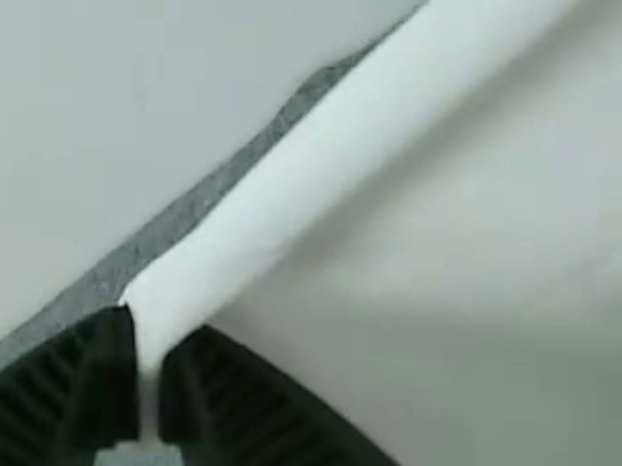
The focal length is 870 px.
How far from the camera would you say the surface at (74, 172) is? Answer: Approximately 45.2 centimeters.
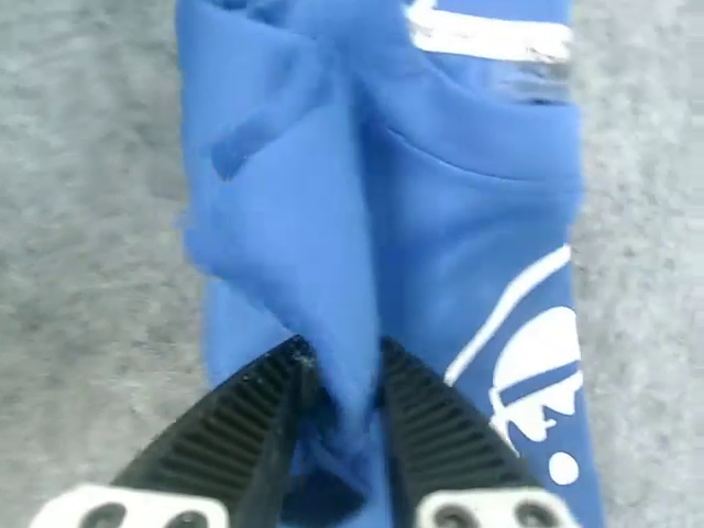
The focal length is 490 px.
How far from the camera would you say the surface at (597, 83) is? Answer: Approximately 16.4 centimeters.
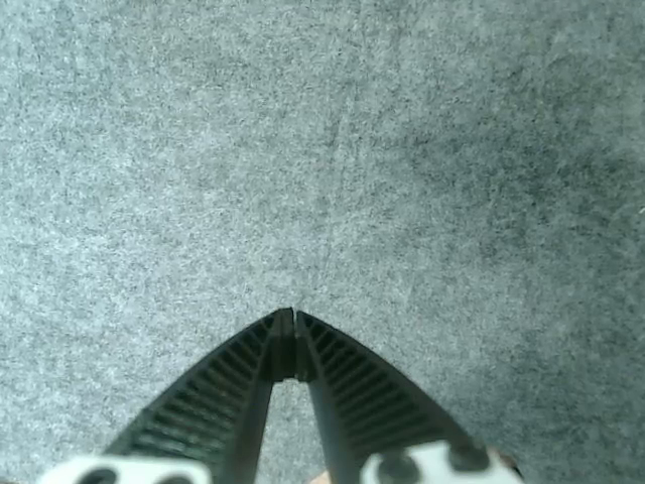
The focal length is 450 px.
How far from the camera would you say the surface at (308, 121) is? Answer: Approximately 22.9 centimeters.
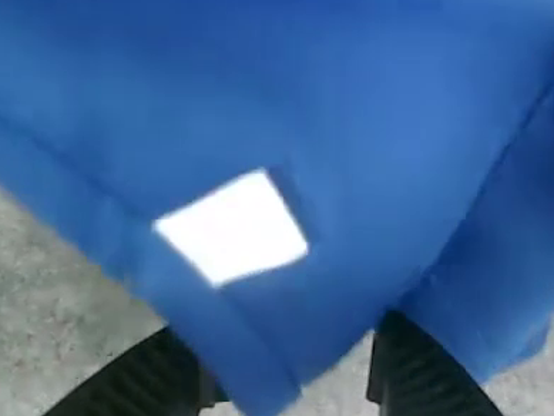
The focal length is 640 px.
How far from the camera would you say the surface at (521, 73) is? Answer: Approximately 11.7 centimeters.
